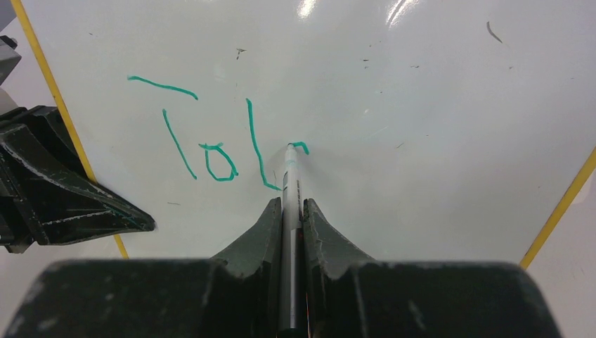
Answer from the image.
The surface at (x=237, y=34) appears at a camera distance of 0.172 meters.
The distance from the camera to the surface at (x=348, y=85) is 0.180 meters.
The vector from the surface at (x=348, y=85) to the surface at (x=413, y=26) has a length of 0.045 meters.
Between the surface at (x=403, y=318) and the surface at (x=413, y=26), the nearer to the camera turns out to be the surface at (x=403, y=318).
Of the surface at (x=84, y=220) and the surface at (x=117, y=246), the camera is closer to the surface at (x=84, y=220).
